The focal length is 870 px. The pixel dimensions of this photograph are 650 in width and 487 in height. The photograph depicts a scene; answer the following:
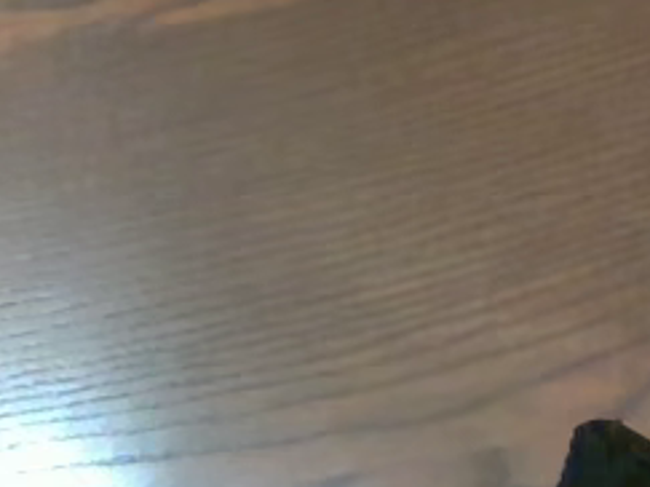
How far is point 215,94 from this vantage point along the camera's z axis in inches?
12.50

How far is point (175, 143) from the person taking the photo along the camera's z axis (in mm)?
317

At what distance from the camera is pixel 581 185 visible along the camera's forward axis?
34.8cm

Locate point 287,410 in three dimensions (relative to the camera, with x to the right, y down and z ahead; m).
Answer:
(-0.015, 0.063, 0.340)

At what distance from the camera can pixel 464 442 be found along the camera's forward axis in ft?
1.16

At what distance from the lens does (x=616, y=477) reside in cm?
9.5

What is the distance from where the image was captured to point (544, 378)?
356 millimetres

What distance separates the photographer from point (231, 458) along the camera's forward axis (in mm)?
339

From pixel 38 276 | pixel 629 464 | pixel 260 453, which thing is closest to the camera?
pixel 629 464

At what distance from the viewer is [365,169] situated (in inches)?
13.07

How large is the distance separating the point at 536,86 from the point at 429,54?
42 mm

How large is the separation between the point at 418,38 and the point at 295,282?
0.332 feet

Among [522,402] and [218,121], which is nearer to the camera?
[218,121]

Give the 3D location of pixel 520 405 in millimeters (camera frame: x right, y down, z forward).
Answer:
(71, 60, 356)

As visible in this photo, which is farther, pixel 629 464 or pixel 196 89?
pixel 196 89

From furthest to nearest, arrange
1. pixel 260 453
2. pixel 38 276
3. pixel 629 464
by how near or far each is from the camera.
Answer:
pixel 260 453 > pixel 38 276 > pixel 629 464

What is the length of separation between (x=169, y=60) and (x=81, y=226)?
7.0cm

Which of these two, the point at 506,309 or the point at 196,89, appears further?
the point at 506,309

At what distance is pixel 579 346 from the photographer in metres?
0.36

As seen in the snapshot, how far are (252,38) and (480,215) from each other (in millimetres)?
107

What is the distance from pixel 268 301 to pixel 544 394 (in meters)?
0.11

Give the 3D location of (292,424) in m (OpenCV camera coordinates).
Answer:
(-0.014, 0.068, 0.341)

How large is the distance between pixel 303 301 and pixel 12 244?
0.11 meters
